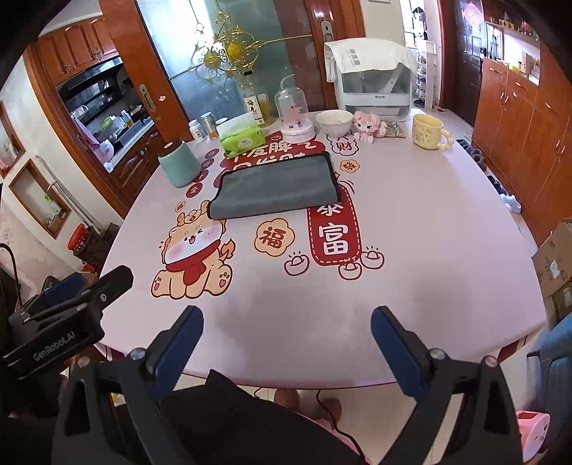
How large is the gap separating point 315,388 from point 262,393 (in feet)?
2.723

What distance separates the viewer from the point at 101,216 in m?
1.250

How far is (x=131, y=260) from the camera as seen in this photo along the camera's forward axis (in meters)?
0.493

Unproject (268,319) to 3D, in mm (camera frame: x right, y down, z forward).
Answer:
(-30, 119, 336)

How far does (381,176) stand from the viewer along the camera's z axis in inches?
18.30

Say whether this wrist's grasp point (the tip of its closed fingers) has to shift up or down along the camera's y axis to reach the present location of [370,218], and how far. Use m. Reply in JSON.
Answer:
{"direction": "up", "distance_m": 0.090}

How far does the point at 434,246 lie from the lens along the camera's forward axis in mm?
338

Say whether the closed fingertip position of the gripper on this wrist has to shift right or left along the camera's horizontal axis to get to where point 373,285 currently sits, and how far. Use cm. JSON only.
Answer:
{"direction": "right", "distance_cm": 13.9}

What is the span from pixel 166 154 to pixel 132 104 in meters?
2.008

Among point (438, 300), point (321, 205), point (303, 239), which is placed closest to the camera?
point (438, 300)

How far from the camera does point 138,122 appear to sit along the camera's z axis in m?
1.377

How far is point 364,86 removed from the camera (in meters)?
0.524

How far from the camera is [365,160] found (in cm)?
50.8

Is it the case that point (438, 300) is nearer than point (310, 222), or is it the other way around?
point (438, 300)

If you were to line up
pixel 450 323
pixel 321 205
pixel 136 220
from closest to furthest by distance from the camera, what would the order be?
pixel 450 323 → pixel 321 205 → pixel 136 220

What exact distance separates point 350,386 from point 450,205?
0.415 m

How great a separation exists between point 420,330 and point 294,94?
62.9 centimetres

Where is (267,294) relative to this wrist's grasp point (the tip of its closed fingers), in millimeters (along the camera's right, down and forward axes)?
(-33, 45, 233)

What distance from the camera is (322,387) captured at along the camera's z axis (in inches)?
10.28

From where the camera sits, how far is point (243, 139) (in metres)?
0.609

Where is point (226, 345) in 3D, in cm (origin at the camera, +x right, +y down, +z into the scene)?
(-10.0, 16.3, 32.4)

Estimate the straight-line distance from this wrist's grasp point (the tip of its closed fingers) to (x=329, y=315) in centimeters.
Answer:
21.3

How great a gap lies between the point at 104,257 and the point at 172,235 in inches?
50.90

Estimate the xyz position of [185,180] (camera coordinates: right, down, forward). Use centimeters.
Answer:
(-31.6, -20.2, 60.4)

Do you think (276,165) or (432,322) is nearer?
(432,322)
